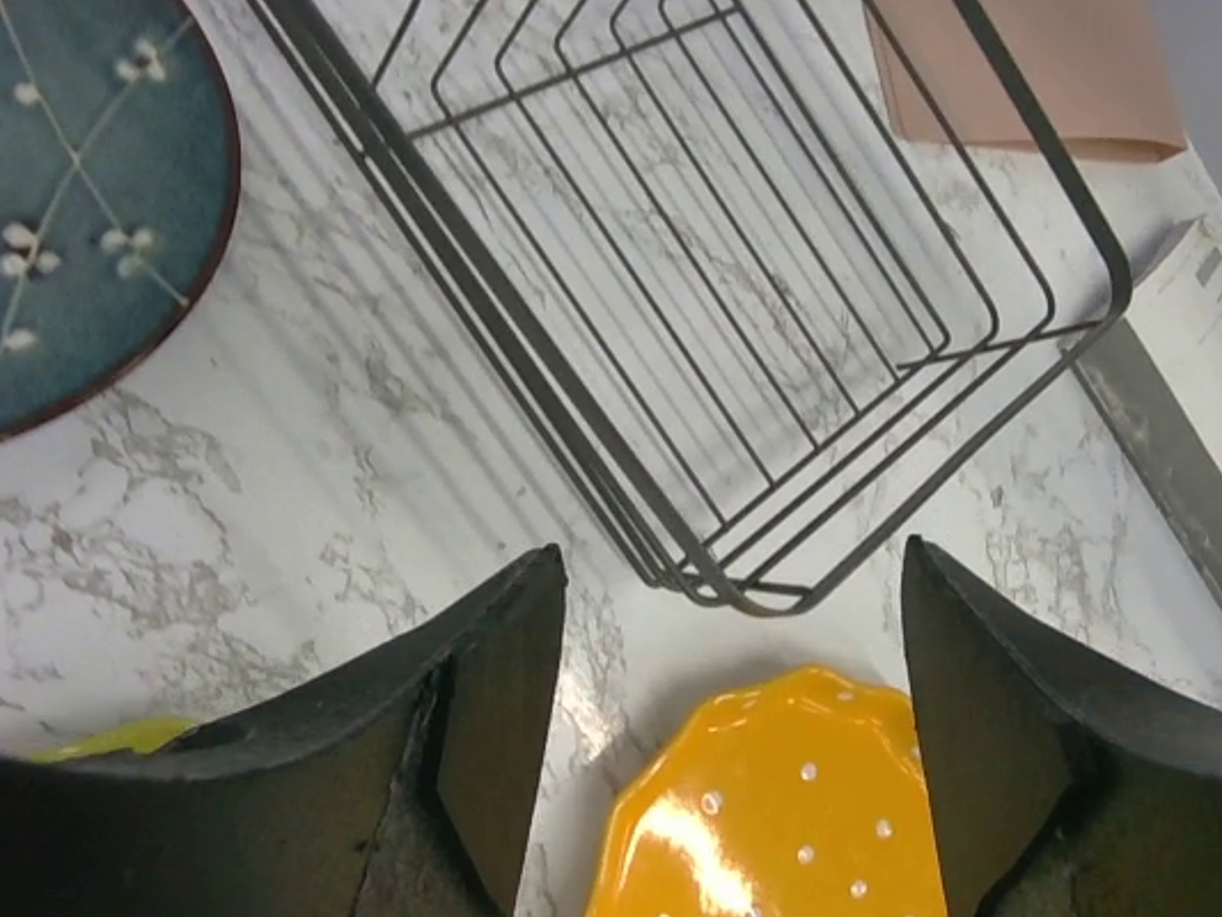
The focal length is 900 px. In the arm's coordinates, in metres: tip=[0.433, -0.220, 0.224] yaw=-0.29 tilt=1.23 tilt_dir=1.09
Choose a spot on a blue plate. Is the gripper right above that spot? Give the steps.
Blue plate: at (113, 104)
Spot straight below the gripper: (469, 654)
Error right in the picture: about -0.137 m
Error up in the picture: about 0.171 m
Picture right, in the arm's axes = (cos(yaw), sin(yaw)) = (cos(-0.29), sin(-0.29)) = (0.958, -0.286)
Picture up, in the arm's axes = (-sin(yaw), cos(yaw)) = (0.286, 0.958)
Move = error right * picture right + error up * picture up = -0.137 * (0.958, -0.286) + 0.171 * (0.286, 0.958) = (-0.082, 0.203) m
Goal = tip + move = (0.433, -0.220) + (-0.082, 0.203) = (0.351, -0.017) m
Length of the move = sqrt((-0.082)^2 + 0.203^2) = 0.219 m
Lined up (within 0.02 m)? 0.219 >= 0.02, so no
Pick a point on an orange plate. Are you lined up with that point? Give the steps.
Orange plate: at (769, 856)
Spot straight below the gripper: (469, 654)
Error right in the picture: about 0.123 m
Error up in the picture: about -0.076 m
Picture right, in the arm's axes = (cos(yaw), sin(yaw)) = (cos(-0.29), sin(-0.29)) = (0.958, -0.286)
Picture up, in the arm's axes = (-sin(yaw), cos(yaw)) = (0.286, 0.958)
Move = error right * picture right + error up * picture up = 0.123 * (0.958, -0.286) + (-0.076) * (0.286, 0.958) = (0.096, -0.108) m
Goal = tip + move = (0.433, -0.220) + (0.096, -0.108) = (0.529, -0.328) m
Length of the move = sqrt(0.096^2 + (-0.108)^2) = 0.144 m
Lined up (within 0.02 m)? 0.144 >= 0.02, so no
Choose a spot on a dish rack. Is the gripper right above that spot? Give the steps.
Dish rack: at (606, 106)
Spot straight below the gripper: (469, 654)
Error right in the picture: about 0.038 m
Error up in the picture: about 0.244 m
Picture right, in the arm's axes = (cos(yaw), sin(yaw)) = (cos(-0.29), sin(-0.29)) = (0.958, -0.286)
Picture up, in the arm's axes = (-sin(yaw), cos(yaw)) = (0.286, 0.958)
Move = error right * picture right + error up * picture up = 0.038 * (0.958, -0.286) + 0.244 * (0.286, 0.958) = (0.106, 0.223) m
Goal = tip + move = (0.433, -0.220) + (0.106, 0.223) = (0.539, 0.003) m
Length of the move = sqrt(0.106^2 + 0.223^2) = 0.247 m
Lined up (within 0.02 m)? 0.247 >= 0.02, so no
